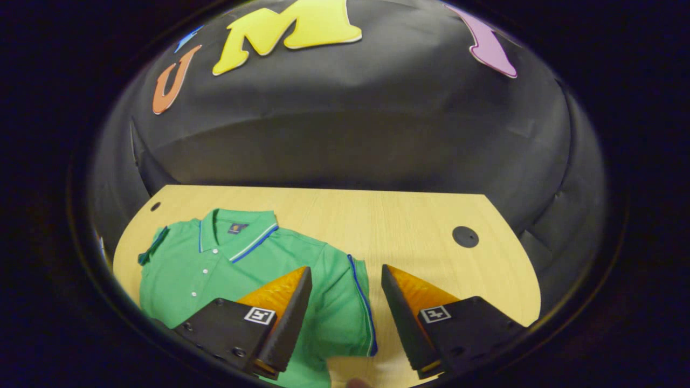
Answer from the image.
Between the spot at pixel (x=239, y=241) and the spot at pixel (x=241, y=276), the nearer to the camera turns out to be the spot at pixel (x=241, y=276).
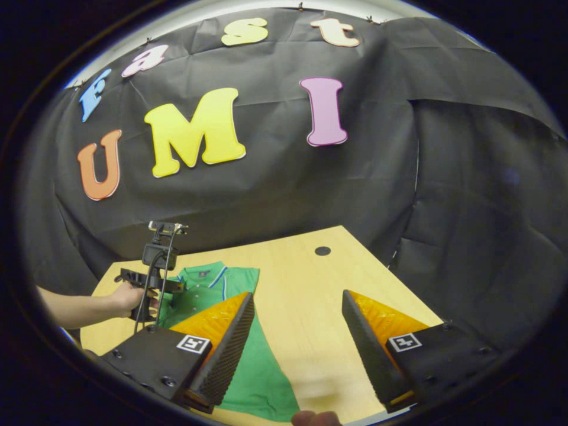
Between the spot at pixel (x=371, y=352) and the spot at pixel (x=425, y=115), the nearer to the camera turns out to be the spot at pixel (x=371, y=352).
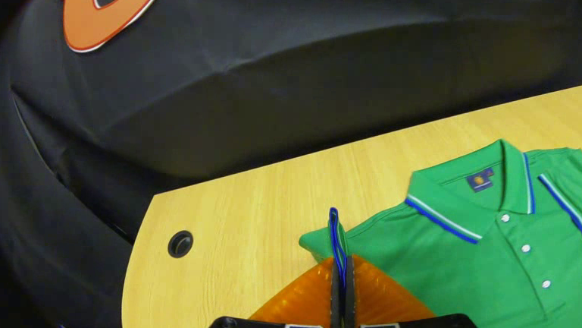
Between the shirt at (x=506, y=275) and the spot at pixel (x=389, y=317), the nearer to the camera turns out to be the spot at pixel (x=389, y=317).
